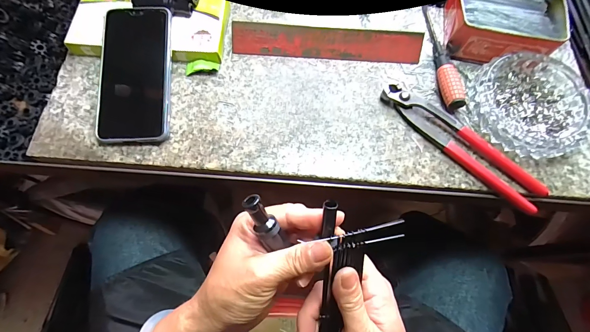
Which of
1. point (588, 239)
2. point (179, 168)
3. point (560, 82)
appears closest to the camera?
point (179, 168)

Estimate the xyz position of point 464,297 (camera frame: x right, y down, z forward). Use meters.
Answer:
(0.229, 0.176, 0.402)

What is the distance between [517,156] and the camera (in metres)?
0.332

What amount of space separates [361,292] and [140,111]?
280 millimetres

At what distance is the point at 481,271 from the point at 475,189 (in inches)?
6.62

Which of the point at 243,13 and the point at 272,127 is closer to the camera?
the point at 272,127

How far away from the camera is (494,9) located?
365mm

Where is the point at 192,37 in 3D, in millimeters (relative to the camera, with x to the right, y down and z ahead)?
(-122, -153, 356)

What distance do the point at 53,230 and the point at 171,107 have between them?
23.32 inches

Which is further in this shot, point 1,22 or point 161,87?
point 1,22

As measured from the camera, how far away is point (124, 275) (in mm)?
386

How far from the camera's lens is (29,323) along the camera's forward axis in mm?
984

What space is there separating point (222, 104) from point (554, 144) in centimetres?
36.6

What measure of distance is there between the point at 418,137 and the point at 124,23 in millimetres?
361

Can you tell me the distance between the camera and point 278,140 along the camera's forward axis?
33.2cm

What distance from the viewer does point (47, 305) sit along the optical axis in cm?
100.8

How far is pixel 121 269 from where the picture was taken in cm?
38.8

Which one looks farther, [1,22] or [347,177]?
[1,22]

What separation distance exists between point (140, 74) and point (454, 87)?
1.153ft

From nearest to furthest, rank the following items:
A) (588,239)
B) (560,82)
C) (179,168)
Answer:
(179,168), (560,82), (588,239)

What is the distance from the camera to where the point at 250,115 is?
342mm

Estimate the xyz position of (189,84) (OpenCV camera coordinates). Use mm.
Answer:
(-125, -97, 355)

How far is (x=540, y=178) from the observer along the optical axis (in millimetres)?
328
